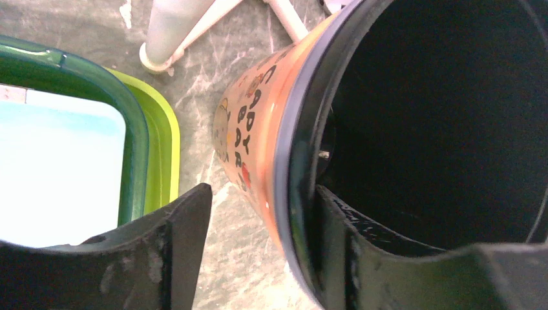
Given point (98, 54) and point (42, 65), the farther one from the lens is point (98, 54).
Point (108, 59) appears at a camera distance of 0.328 metres.
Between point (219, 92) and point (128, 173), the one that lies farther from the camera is point (219, 92).
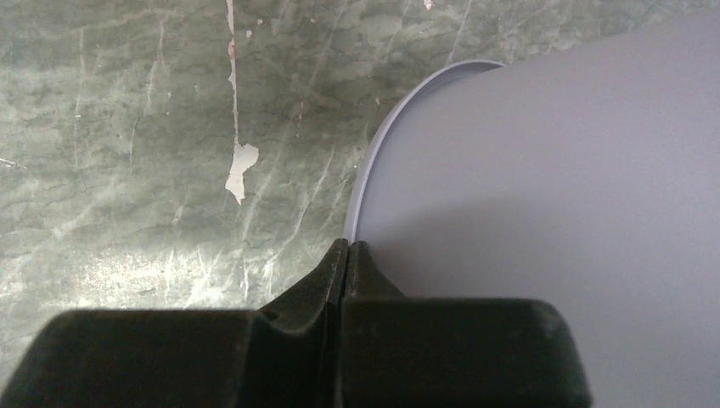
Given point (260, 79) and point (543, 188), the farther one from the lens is point (260, 79).
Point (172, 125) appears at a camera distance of 0.190 metres.
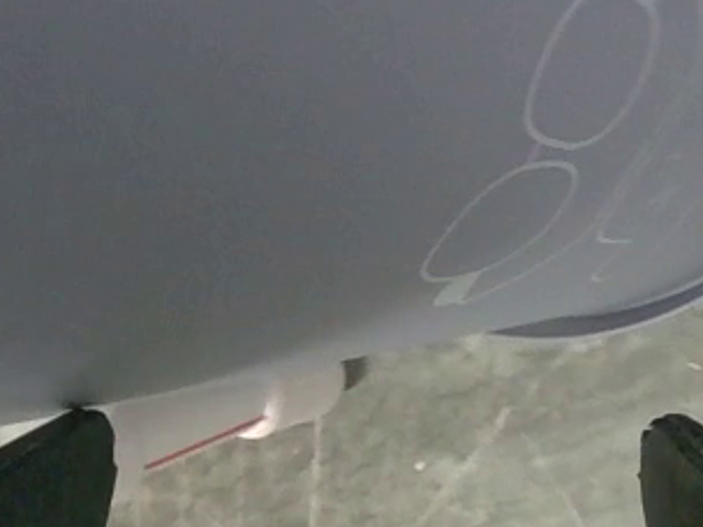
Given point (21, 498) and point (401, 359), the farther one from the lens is point (401, 359).
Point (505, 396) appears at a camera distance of 0.354 metres.
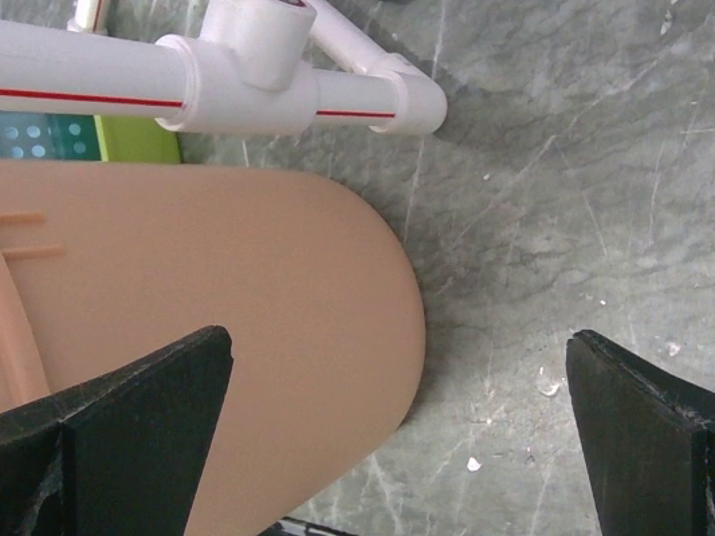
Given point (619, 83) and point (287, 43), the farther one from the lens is point (619, 83).
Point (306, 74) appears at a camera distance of 0.249 metres.
